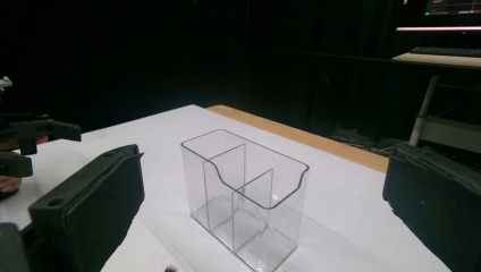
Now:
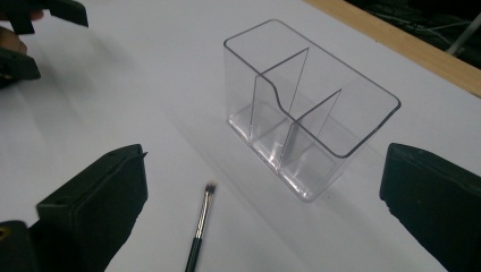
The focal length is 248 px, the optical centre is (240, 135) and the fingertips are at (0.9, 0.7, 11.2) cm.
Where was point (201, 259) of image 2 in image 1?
out of view
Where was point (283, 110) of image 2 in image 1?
[224, 183]
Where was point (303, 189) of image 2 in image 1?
[259, 266]
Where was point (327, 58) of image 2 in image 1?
[259, 148]
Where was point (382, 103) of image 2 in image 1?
[298, 171]
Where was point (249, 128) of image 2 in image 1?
[207, 217]
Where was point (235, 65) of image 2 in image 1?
[189, 157]
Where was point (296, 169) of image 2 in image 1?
[252, 248]
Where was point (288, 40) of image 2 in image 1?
[230, 140]
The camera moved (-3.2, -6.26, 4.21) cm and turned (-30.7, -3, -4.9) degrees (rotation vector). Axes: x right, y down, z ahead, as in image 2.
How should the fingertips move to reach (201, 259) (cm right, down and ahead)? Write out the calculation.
Match in image 1: out of view, so can't triangulate
Estimated depth ≈ 20.1 cm
Right of the camera = (x - centre x) · depth / focal length = (201 - 240) · 20.1 / 248 = -3.2 cm
Down from the camera = (y - centre y) · depth / focal length = (259 - 135) · 20.1 / 248 = 10.1 cm
Offset = (right, down, depth) - fingertips = (-3.2, 10.1, 20.1) - (0.9, 0.7, 11.2) = (-4.1, 9.4, 8.9) cm
Between the fingers? no
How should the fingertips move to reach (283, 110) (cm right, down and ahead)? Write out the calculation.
Match in image 1: (224, 183)
Lens distortion: small
With the camera's turn undone = (224, 183) rotated by (30.7, 3, 4.9) degrees = (239, 45)
Disparity in y = 45 - 110 = -65 px
Pixels from centre = 45 - 135 = -90 px
Depth = (focal length · move down - pixels from centre · move ahead) / disparity = (248 · (-6.26) - (-90) · 4.21) / (-65) = (-1552.48 - (-378.9)) / (-65) = -1173.58 / (-65) = 18.1 cm
Right of the camera = (x - centre x) · depth / focal length = (283 - 240) · 18.1 / 248 = 3.1 cm
Down from the camera = (y - centre y) · depth / focal length = (110 - 135) · 18.1 / 248 = -1.8 cm
Offset = (right, down, depth) - fingertips = (3.1, -1.8, 18.1) - (0.9, 0.7, 11.2) = (2.2, -2.5, 6.9) cm
Between the fingers? no
